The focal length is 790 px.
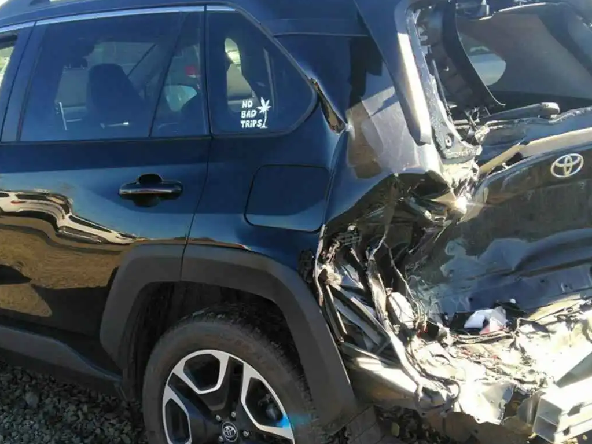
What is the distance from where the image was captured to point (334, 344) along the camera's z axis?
8.23 feet

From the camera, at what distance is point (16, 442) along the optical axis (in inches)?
142

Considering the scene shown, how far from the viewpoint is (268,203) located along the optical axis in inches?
103

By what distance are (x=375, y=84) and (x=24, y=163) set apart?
5.13ft

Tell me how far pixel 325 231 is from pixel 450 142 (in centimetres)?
73

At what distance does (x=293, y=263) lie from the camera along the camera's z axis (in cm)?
253

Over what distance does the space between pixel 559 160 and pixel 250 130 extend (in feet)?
4.52

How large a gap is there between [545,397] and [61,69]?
2.34 m

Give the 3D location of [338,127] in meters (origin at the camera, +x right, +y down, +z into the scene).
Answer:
(0.13, -0.30, 2.61)

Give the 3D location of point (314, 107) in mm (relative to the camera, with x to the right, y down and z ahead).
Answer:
(58, -376, 2679)

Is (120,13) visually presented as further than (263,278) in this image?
Yes

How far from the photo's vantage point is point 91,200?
119 inches

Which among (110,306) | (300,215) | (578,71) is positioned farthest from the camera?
(578,71)

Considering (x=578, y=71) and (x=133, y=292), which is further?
(x=578, y=71)

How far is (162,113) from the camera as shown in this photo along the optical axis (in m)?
3.05

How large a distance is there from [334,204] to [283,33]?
26.3 inches

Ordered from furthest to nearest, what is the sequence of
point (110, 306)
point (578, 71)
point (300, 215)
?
point (578, 71), point (110, 306), point (300, 215)

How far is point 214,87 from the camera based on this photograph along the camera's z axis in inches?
116

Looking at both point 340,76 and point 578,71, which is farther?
point 578,71

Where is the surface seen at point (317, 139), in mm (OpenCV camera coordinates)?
(67, -266, 2628)

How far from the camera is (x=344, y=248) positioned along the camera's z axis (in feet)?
8.62

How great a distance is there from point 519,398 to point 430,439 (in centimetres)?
123

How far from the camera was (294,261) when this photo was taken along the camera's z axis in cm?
252
